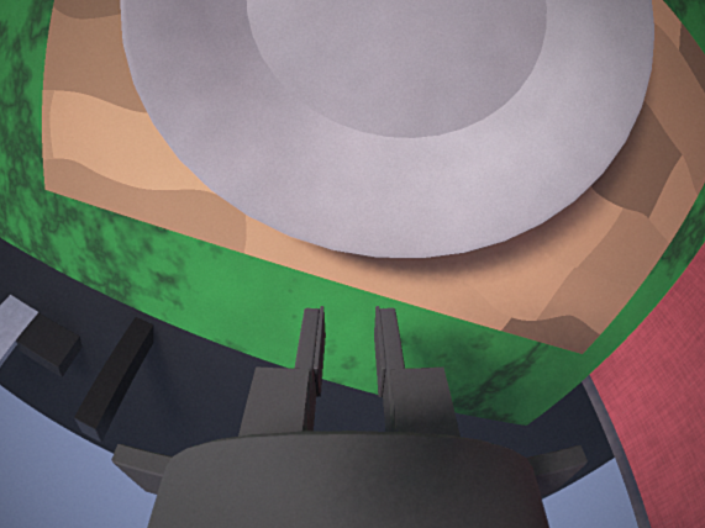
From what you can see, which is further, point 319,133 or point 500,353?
point 500,353

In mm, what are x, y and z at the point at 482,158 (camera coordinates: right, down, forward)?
(53, -43, 125)

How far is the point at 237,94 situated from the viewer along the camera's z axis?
11.2 cm

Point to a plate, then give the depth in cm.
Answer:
[392, 98], 11.8 cm

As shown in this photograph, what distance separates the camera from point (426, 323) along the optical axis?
18.8 centimetres

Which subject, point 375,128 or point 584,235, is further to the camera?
point 584,235

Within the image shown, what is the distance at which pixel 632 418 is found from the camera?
32.1 cm

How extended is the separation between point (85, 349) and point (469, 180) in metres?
2.522

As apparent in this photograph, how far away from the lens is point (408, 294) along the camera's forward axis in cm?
17.6

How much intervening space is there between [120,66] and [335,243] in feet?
0.433

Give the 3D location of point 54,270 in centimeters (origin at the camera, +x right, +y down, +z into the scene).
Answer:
(-166.7, 2.7, 134.8)

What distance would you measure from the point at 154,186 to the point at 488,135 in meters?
0.156

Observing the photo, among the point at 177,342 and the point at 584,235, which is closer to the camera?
the point at 584,235

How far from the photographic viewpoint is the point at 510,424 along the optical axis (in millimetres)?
2010

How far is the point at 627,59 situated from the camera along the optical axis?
0.085 metres

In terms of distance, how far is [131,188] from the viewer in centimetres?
14.3

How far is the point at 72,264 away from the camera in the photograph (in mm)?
171
